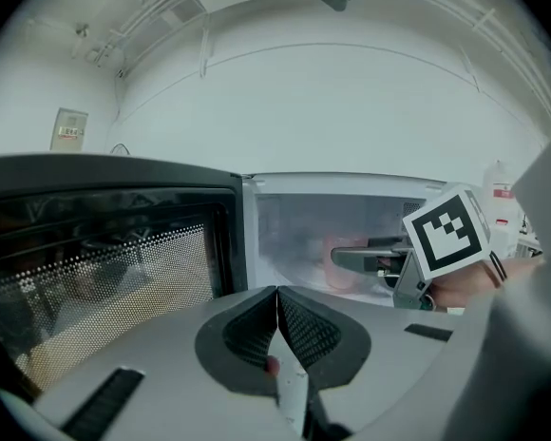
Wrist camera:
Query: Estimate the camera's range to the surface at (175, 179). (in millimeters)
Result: 102 mm
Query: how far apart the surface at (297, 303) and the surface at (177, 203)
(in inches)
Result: 4.9 in
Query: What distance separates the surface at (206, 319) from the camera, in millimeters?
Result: 62 mm
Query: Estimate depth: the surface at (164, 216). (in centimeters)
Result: 10.5 cm
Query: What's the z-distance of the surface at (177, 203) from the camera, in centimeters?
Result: 11.2 cm
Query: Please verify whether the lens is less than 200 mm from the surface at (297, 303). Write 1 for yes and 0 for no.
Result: 1
